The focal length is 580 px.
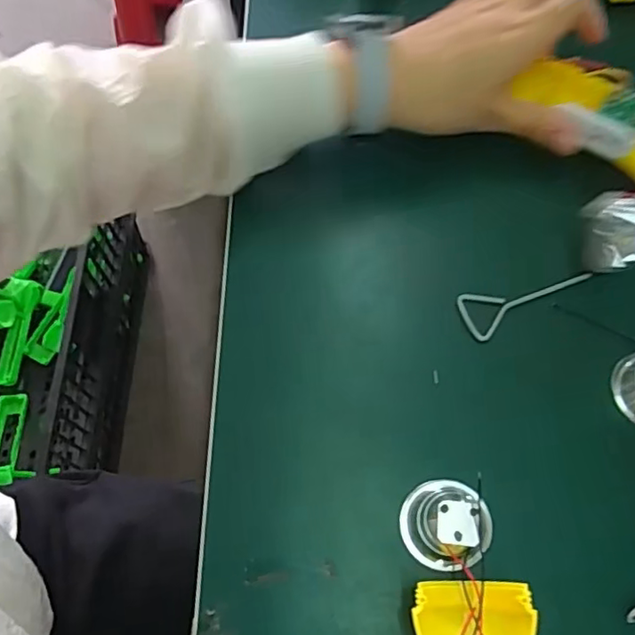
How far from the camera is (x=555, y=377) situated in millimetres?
316

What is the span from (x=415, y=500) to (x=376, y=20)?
0.783ft

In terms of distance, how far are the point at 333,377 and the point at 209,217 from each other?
0.979 metres

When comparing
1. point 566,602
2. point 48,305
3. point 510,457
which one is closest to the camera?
point 566,602

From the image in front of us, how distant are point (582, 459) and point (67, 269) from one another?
0.875 m

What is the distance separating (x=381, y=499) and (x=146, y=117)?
0.220 metres

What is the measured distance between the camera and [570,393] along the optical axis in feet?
1.023

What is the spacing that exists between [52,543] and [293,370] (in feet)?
0.698

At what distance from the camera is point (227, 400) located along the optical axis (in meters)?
0.299

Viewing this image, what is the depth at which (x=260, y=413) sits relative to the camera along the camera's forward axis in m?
0.299

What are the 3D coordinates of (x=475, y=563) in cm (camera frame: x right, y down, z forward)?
(7.7, 12.2, 26.9)

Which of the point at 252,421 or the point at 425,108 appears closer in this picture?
the point at 252,421

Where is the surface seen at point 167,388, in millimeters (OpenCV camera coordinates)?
(-286, 143, 1086)

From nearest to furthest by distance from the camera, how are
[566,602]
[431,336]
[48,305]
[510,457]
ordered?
[566,602] < [510,457] < [431,336] < [48,305]

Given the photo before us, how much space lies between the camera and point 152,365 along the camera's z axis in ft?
3.627

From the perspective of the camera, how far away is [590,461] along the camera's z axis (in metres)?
0.294

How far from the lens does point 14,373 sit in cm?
89.4

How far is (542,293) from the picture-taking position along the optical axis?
33.8 cm

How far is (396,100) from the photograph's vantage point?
0.333m

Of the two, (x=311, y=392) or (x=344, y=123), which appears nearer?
(x=311, y=392)

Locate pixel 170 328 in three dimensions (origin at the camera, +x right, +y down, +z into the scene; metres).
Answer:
(-0.292, 0.033, 1.149)

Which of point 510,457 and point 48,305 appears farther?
point 48,305

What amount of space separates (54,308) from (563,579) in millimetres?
878
